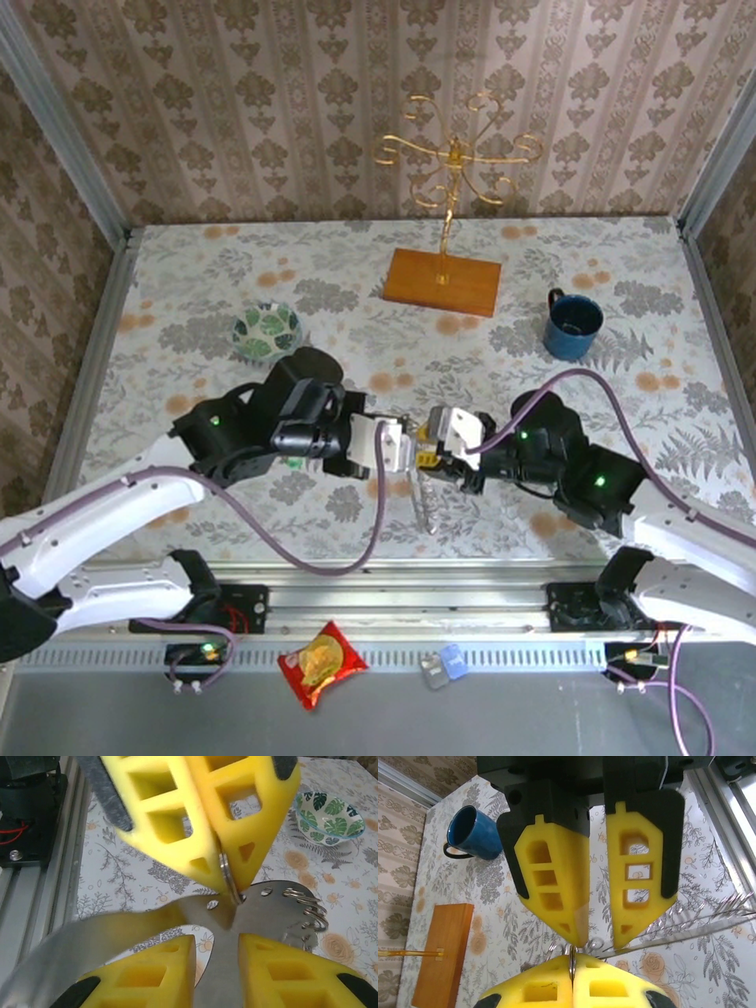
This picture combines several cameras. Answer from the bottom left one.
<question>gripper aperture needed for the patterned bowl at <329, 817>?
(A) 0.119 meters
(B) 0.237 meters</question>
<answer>(A)</answer>
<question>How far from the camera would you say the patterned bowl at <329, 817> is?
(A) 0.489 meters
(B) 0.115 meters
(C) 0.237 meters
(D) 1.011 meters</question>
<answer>(A)</answer>
